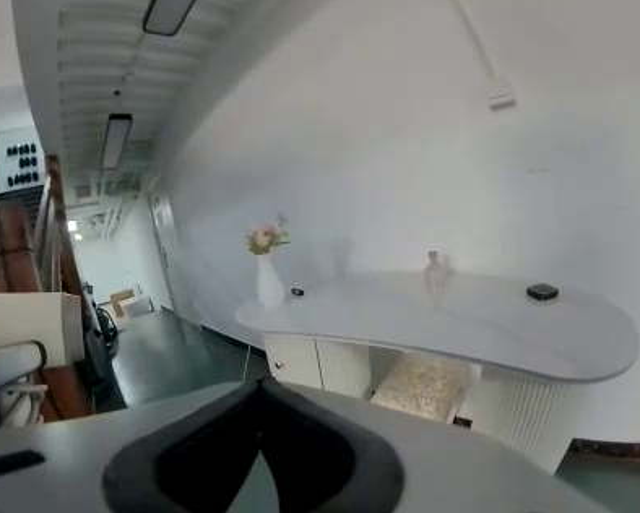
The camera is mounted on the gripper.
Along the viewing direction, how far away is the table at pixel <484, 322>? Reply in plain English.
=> Around 0.52 m.
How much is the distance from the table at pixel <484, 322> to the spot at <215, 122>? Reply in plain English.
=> The distance is about 1.97 m.
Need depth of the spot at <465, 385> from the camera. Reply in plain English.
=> 0.87 m.
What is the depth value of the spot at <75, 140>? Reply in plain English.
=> Looks like 1.68 m.
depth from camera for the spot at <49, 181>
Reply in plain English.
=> Somewhere near 1.28 m.
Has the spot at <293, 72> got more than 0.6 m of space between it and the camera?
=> yes
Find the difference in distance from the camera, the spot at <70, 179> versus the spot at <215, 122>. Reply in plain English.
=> Around 0.61 m deeper.
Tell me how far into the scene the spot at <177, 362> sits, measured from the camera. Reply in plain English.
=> That's 1.97 m.
